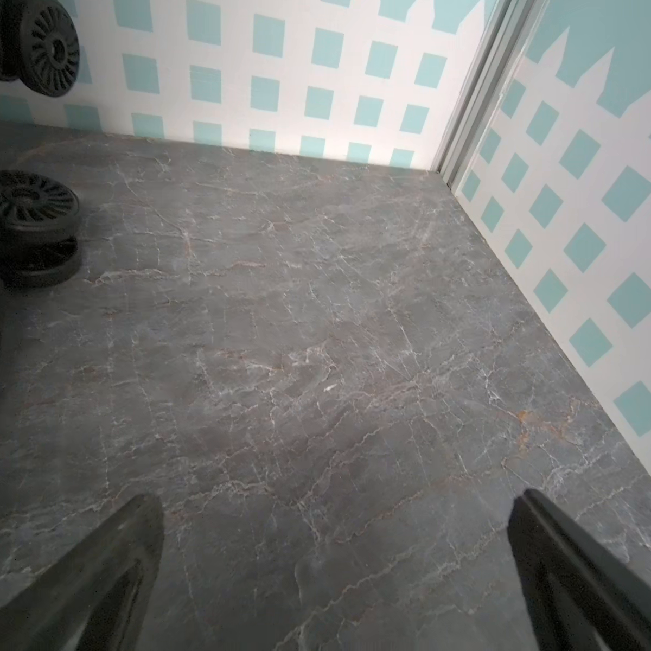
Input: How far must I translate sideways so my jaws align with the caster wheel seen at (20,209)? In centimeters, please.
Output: 17.7 to the left
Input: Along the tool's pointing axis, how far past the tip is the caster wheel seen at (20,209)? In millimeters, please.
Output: 142
